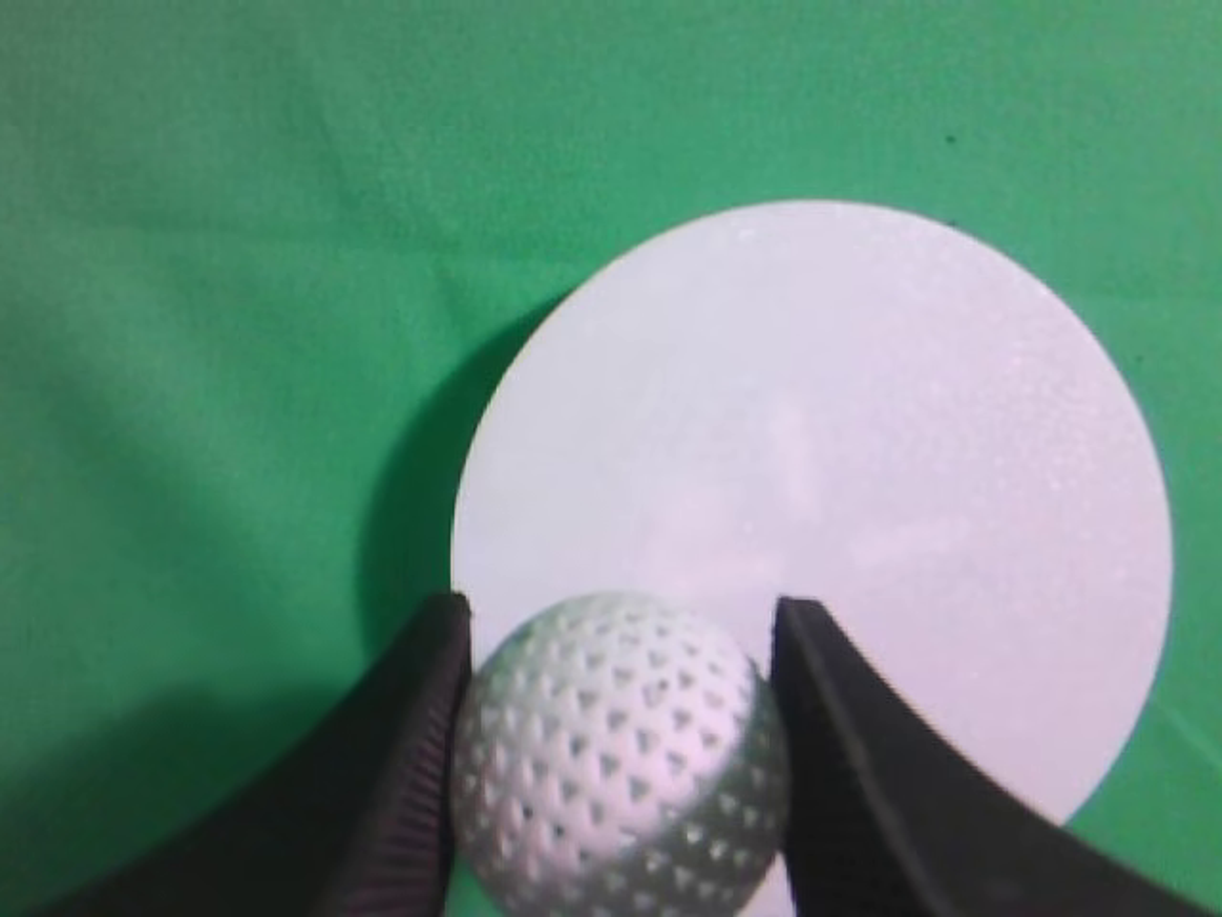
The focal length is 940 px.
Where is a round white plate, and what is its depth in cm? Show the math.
Pixel: (816, 400)
Edges: (502, 385), (1170, 569)
Size in the image = √((1170 − 502)² + (569 − 385)²) = 693 px
True size ≈ 11.7 cm
Depth = focal length × true size / size in the image = 940 × 11.7 / 693 = 15.9 cm
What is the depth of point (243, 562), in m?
0.182
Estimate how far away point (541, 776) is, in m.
0.095
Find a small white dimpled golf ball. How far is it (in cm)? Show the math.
Pixel: (621, 784)
Edges: (455, 755), (787, 755)
Size in the image = 787 − 455 = 332 px
True size ≈ 3.5 cm
Depth = focal length × true size / size in the image = 940 × 3.5 / 332 = 9.9 cm
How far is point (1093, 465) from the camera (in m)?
0.160
